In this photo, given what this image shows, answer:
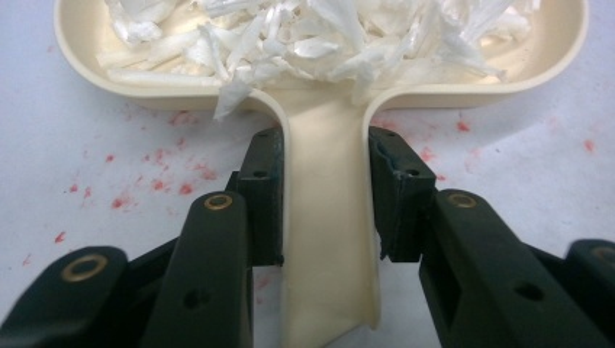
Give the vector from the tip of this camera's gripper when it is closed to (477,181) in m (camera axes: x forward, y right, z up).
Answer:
(0.006, 0.057, -0.007)

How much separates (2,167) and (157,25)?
0.262ft

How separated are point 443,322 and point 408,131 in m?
0.067

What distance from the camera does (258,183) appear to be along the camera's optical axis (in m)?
0.073

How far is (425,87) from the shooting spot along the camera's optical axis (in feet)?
0.299

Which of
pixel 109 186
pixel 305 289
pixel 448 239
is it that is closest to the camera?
pixel 448 239

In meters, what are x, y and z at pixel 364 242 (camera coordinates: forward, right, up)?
(0.095, 0.017, -0.021)

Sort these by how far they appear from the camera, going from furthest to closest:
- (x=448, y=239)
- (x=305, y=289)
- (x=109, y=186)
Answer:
(x=109, y=186) → (x=305, y=289) → (x=448, y=239)

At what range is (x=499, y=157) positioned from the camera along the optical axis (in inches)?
4.52

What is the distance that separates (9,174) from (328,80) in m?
0.122

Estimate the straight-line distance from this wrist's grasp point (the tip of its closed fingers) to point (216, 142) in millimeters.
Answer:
40

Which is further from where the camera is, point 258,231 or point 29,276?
point 29,276

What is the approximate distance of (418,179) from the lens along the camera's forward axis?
0.072 metres

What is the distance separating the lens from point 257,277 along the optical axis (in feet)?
0.345

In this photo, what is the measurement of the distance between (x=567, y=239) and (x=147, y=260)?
0.433 feet

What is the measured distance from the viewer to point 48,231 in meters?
0.112

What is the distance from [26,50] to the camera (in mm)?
125

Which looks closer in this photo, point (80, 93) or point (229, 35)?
point (229, 35)

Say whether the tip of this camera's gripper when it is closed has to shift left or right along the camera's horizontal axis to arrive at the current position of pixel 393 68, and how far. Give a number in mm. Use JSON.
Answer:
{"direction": "right", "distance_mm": 22}

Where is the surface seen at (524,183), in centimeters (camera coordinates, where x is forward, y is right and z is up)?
(11.3, 7.8, -0.3)

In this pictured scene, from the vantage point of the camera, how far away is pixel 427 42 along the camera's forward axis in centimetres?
9.7

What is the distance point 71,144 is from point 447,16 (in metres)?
0.138

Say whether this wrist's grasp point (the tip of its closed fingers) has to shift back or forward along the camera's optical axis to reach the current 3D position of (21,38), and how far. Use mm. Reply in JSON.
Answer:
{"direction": "forward", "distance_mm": 18}

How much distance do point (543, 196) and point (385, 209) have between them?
7.1 cm

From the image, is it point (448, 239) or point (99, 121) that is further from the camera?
point (99, 121)

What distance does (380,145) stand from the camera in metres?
0.087

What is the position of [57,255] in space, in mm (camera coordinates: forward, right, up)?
(110, -88, -29)
